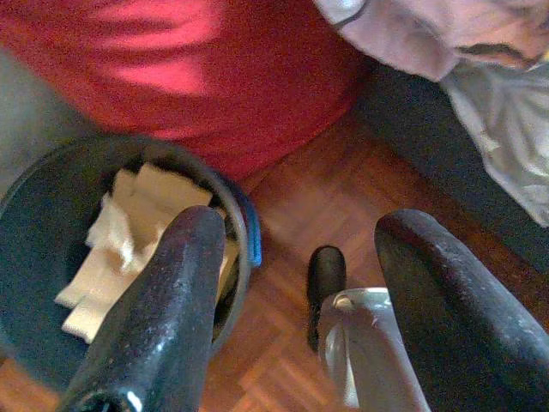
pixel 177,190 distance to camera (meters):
0.45
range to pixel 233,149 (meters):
0.48
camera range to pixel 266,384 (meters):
0.62
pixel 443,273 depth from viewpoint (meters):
0.07
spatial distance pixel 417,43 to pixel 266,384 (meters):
0.58
